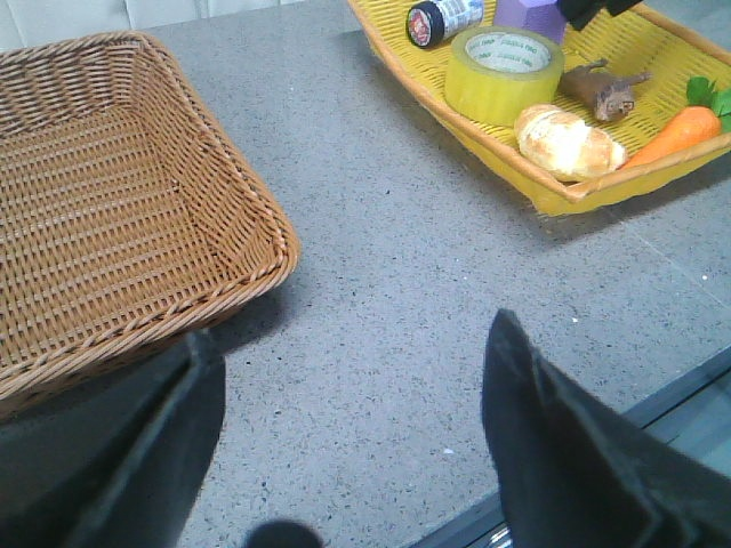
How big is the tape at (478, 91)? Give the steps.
Physical span ≈ 10.3 cm
Edge pixels: (448, 65), (556, 87)
Apparent span = √((556 - 448)² + (87 - 65)²) = 110 px
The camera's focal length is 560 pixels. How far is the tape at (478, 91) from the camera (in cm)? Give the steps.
Depth = focal length · physical span / apparent span = 560 · 10.3 / 110 = 52.4 cm
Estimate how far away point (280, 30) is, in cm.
68.1
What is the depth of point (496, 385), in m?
0.108
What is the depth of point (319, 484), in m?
0.306
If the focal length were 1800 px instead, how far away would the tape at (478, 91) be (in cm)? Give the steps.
Depth = focal length · physical span / apparent span = 1800 · 10.3 / 110 = 168.5 cm
